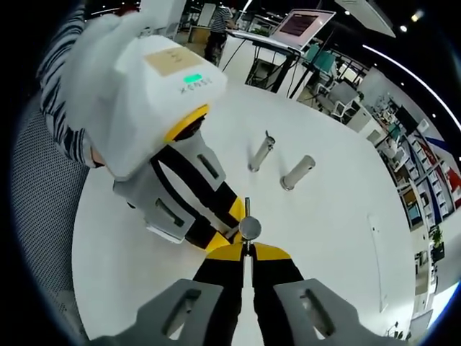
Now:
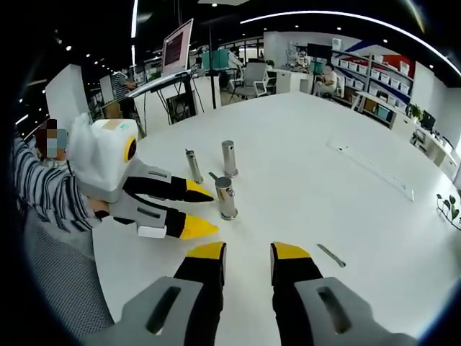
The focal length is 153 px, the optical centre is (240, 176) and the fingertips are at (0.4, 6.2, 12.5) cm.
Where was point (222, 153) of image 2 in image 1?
[297, 164]
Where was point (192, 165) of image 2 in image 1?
[264, 155]
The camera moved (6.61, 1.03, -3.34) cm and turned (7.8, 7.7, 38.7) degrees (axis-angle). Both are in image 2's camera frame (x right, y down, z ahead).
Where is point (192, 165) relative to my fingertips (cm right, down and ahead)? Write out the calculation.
Match in image 1: (264, 155)
Lens distortion: small
With the camera's turn undone = (264, 155) rotated by (-7.8, -7.7, -38.7) degrees = (233, 171)
Disparity in x = 233 - 192 = 41 px
Pixels from centre = 233 - 240 = -7 px
Depth = (focal length × move right - pixels from centre × move ahead) / disparity = (153 × 6.61 - (-7) × (-3.34)) / 41 = (1011.33 - 23.38) / 41 = 987.95 / 41 = 24.1 cm
Right of the camera ≈ -7.8 cm
Down from the camera ≈ -1.8 cm
Offset = (right, down, depth) - fingertips = (-7.8, -1.8, 24.1) - (0.4, 6.2, 12.5) = (-8.2, -8.0, 11.6) cm
If I closed now, would that point be between the fingertips? no
